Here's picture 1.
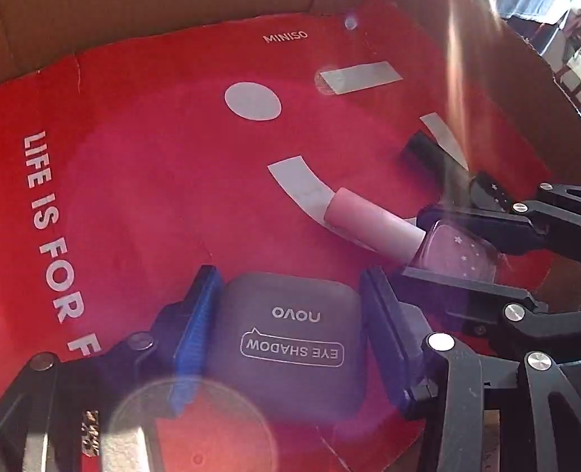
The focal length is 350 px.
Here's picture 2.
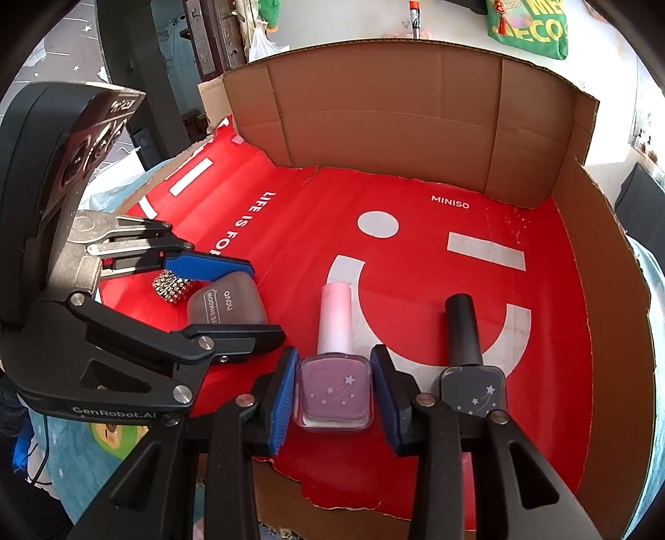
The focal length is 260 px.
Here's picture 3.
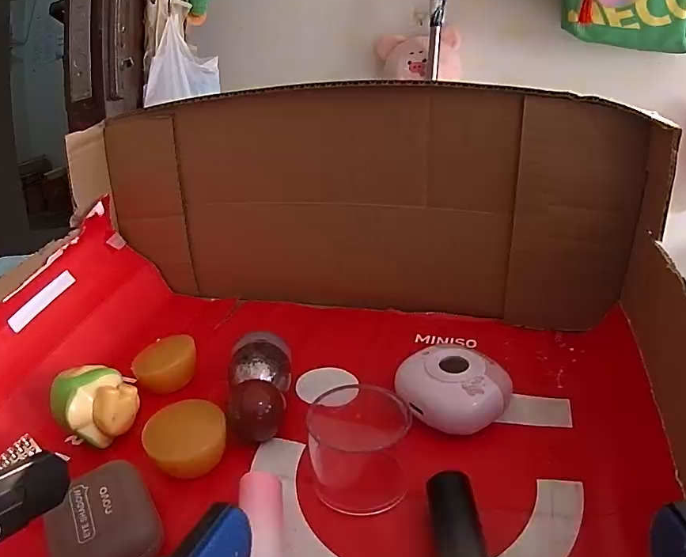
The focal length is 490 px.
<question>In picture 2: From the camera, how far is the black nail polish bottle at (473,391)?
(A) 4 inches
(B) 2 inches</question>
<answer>(A)</answer>
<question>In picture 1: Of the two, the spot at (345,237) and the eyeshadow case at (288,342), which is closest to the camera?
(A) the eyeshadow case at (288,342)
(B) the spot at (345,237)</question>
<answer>(A)</answer>
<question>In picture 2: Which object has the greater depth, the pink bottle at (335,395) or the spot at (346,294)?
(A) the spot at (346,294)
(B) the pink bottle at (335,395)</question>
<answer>(A)</answer>
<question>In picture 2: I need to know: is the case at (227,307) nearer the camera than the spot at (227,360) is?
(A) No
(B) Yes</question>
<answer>(A)</answer>
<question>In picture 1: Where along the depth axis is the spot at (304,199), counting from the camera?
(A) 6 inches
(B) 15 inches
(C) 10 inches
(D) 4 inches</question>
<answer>(A)</answer>
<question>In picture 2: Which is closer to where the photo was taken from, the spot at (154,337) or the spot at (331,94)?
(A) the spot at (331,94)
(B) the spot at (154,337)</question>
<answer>(B)</answer>
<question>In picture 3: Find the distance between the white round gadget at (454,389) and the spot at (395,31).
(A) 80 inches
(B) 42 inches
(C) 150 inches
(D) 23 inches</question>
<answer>(B)</answer>
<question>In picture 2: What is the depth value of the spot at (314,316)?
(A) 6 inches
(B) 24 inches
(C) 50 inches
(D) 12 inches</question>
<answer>(A)</answer>
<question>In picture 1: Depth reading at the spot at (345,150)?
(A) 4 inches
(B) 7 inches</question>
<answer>(B)</answer>
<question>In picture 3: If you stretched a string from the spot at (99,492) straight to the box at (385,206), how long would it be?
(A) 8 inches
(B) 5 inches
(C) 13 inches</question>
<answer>(A)</answer>
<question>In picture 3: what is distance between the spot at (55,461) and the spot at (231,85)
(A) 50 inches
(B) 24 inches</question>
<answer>(A)</answer>
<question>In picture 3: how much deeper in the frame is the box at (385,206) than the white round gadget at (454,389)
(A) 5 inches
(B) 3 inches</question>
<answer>(B)</answer>
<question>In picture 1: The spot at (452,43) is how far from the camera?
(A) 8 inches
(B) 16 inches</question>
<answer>(A)</answer>
